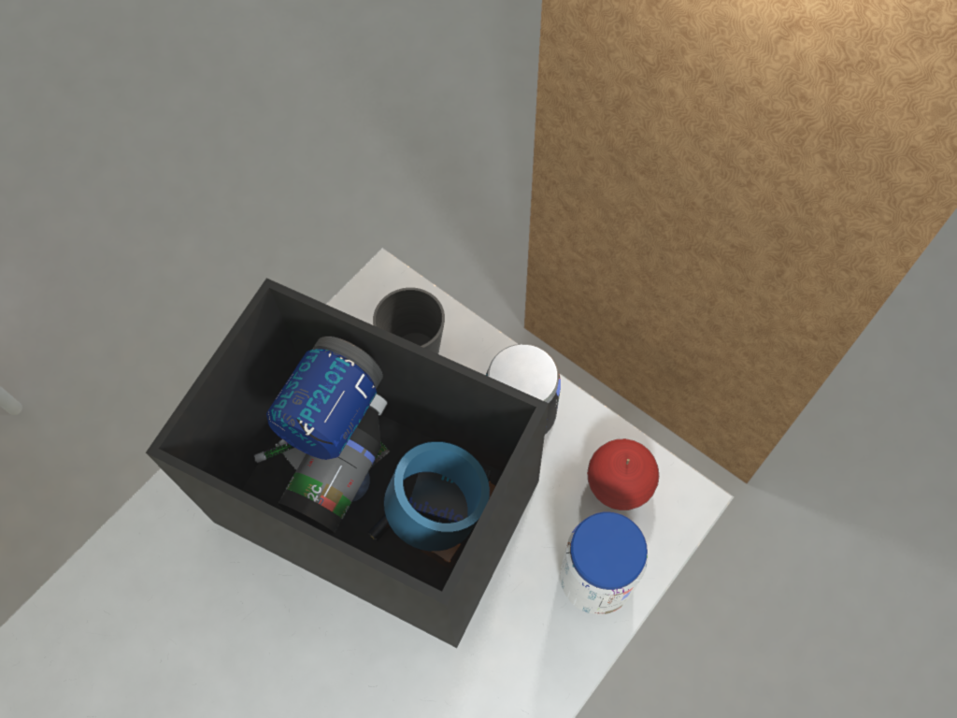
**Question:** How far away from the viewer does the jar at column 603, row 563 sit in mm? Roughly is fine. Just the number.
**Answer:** 864

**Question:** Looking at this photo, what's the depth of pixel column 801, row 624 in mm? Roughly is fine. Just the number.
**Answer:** 1654

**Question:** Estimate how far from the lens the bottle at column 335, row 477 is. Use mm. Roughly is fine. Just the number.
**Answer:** 886

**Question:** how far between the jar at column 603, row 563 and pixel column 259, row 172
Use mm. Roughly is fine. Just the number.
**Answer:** 1528

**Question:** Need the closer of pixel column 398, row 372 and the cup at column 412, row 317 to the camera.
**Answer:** pixel column 398, row 372

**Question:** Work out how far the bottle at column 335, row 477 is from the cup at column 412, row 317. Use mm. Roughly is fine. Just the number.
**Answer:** 262

